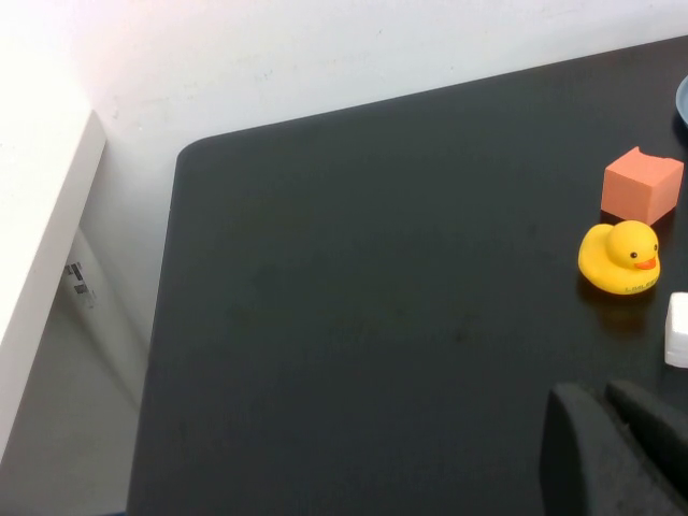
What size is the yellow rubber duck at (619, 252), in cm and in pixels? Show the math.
Real span ≈ 4.6 cm
Edge pixels: (619, 224), (619, 292)
Span in the image = 292 - 224 = 68 px
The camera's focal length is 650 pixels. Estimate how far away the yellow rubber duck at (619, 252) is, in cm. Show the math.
Depth = focal length · real span / span in the image = 650 · 4.6 / 68 = 44.0 cm
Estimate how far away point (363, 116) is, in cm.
71.6
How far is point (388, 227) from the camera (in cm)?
54.8
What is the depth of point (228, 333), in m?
0.48
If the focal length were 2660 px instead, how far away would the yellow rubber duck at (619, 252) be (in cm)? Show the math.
Depth = focal length · real span / span in the image = 2660 · 4.6 / 68 = 179.9 cm
